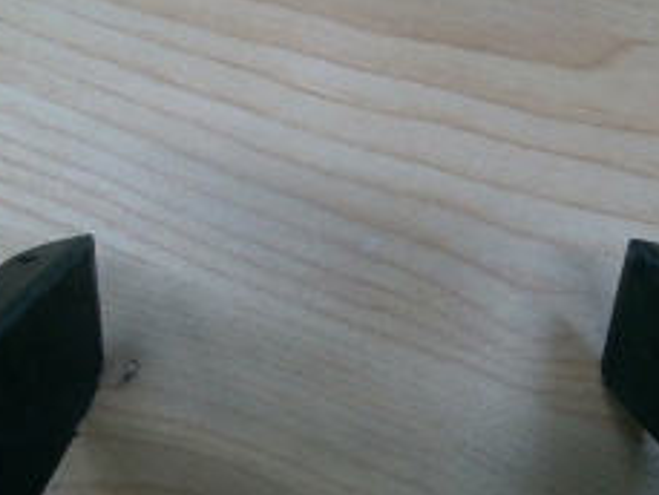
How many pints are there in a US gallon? 8 pints
How far does the camera sit from the wooden table @ (372, 73)? No need to be exact. Maybe 13 centimetres.
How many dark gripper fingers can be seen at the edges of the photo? There are two gripper fingers.
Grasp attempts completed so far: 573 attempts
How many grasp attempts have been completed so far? 573 attempts
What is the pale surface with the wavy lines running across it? A wooden surface
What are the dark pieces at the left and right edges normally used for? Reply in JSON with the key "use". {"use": "gripping and holding objects"}
